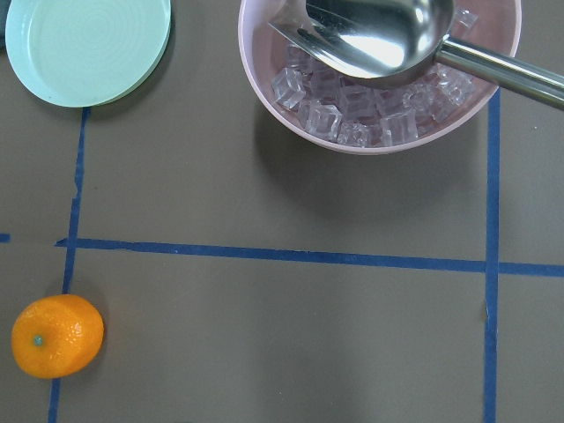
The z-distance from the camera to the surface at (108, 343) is 40.0 cm.
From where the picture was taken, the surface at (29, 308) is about 36.5 cm away.
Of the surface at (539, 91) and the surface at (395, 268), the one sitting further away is the surface at (395, 268).
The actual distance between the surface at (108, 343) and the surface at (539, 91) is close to 41.8 cm.
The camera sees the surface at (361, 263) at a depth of 37.4 cm.
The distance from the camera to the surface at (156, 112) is 41.8 cm.
